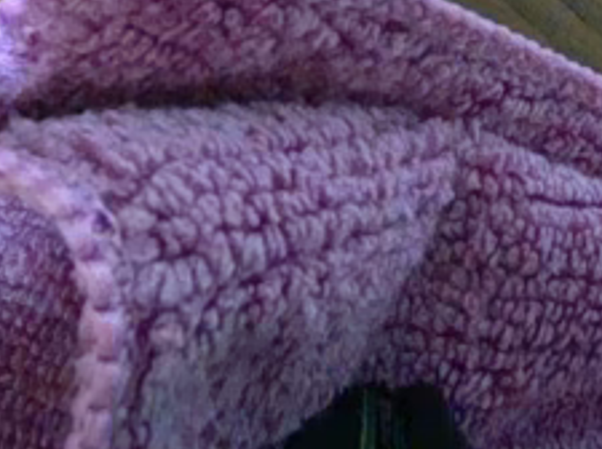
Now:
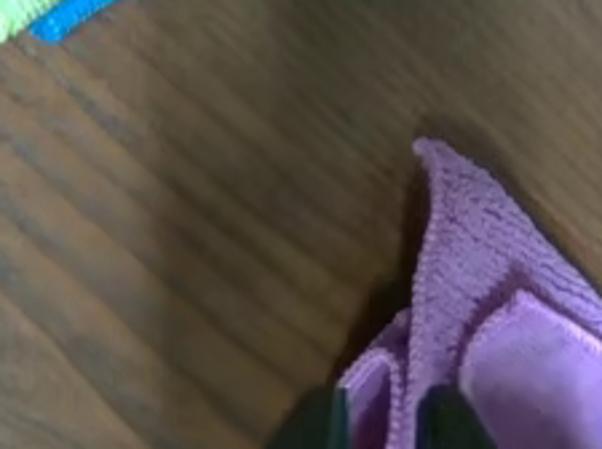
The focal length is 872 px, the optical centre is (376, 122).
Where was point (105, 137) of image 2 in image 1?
out of view
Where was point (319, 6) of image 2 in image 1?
out of view
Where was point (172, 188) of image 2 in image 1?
out of view
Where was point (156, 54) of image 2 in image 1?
out of view
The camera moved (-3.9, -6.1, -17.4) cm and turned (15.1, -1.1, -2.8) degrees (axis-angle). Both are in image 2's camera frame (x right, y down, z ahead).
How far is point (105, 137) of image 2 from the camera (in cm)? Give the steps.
In image 1: out of view, so can't triangulate
Estimated depth ≈ 22.2 cm
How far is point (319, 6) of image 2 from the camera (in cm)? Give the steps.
In image 1: out of view, so can't triangulate
Estimated depth ≈ 25.4 cm
